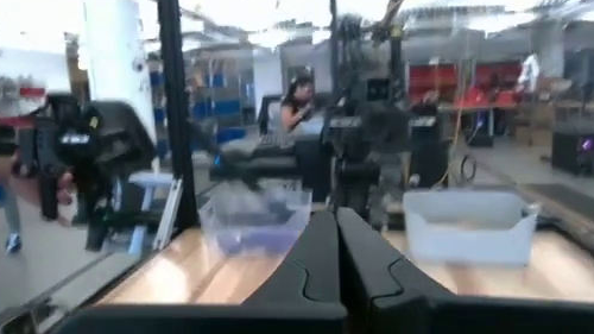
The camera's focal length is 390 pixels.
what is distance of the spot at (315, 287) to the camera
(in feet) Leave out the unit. 0.2
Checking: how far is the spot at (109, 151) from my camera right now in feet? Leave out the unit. 2.8
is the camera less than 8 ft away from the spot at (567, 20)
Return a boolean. false
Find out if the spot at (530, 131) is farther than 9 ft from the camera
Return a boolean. true
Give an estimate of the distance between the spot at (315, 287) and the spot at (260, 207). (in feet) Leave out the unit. 2.4
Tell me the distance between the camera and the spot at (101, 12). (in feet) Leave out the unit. 12.2
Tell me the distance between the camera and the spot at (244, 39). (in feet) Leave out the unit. 14.9
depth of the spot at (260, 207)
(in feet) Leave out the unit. 2.6
